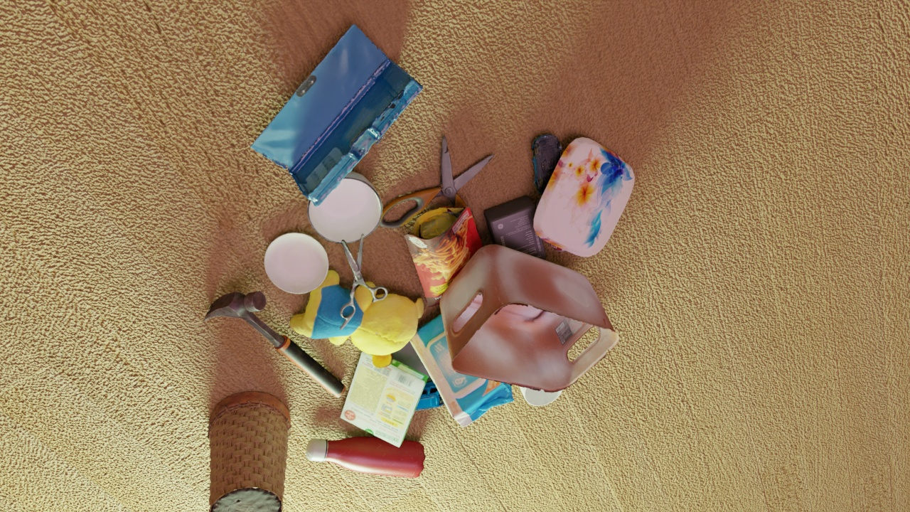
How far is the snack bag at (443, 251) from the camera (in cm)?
113.4
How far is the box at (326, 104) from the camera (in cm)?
92.0
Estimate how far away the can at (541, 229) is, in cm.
114.9
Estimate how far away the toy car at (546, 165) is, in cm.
109.6
